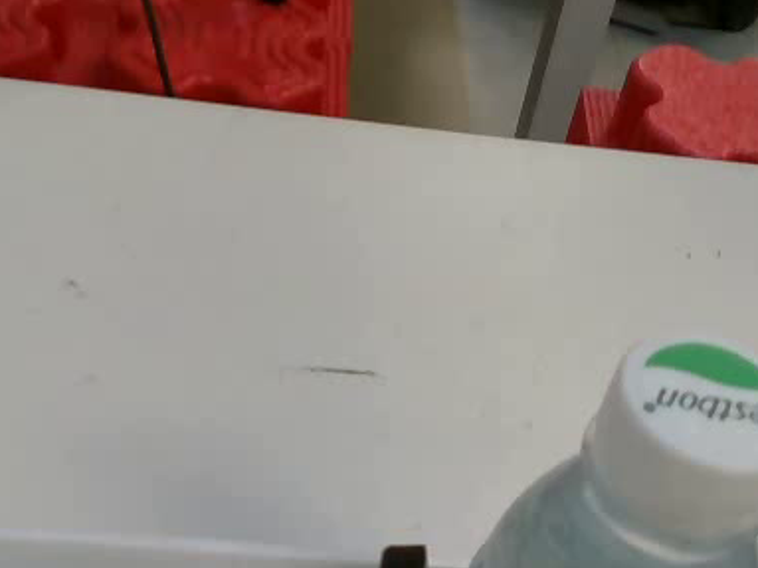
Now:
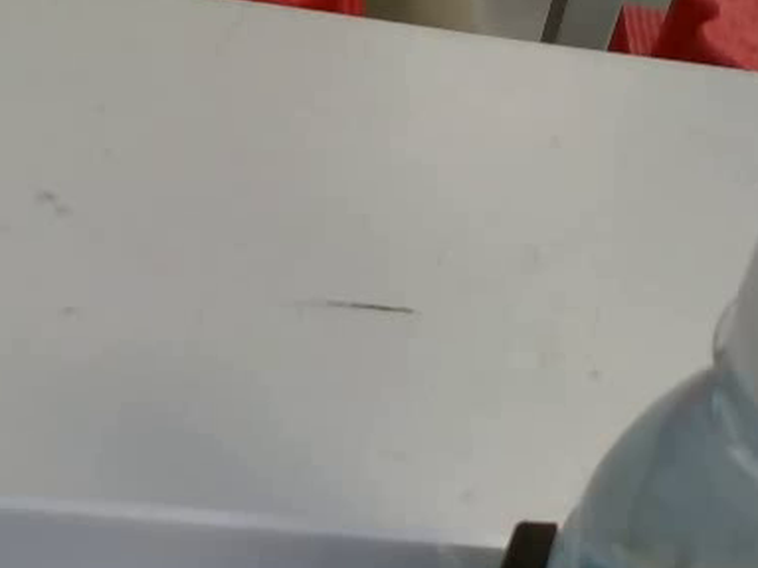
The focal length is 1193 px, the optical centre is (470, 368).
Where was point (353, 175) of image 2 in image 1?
[329, 258]
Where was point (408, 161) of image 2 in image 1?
[376, 245]
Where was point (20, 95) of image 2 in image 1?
[48, 197]
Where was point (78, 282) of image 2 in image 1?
[97, 356]
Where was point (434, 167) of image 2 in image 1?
[398, 249]
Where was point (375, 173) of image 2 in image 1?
[347, 256]
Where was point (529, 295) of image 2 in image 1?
[476, 360]
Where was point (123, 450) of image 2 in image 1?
[135, 496]
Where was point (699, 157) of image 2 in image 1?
[630, 235]
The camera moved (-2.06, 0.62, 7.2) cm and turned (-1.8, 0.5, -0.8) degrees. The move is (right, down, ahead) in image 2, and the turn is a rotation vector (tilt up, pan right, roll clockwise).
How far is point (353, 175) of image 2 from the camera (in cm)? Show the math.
Match in image 1: (329, 258)
Lens distortion: small
Corrected for the turn = (329, 258) rotated by (1.8, -0.5, 0.8) degrees = (320, 218)
Disparity in y = 218 − 175 = 43 px
Pixels from centre = 218 − 368 = -150 px
Depth = (focal length × move down − pixels from centre × move ahead) ÷ disparity = (1193 × 0.62 − (-150) × 7.2) ÷ 43 = (739.66 − (-1080)) ÷ 43 = 1819.66 ÷ 43 = 42.3 cm
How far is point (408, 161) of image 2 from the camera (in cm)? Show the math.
Match in image 1: (376, 245)
Lens distortion: small
Corrected for the turn = (376, 245) rotated by (1.8, -0.5, 0.8) degrees = (367, 206)
Disparity in y = 206 − 161 = 45 px
Pixels from centre = 206 − 368 = -162 px
Depth = (focal length × move down − pixels from centre × move ahead) ÷ disparity = (1193 × 0.62 − (-162) × 7.2) ÷ 45 = (739.66 − (-1166.4)) ÷ 45 = 1906.06 ÷ 45 = 42.4 cm
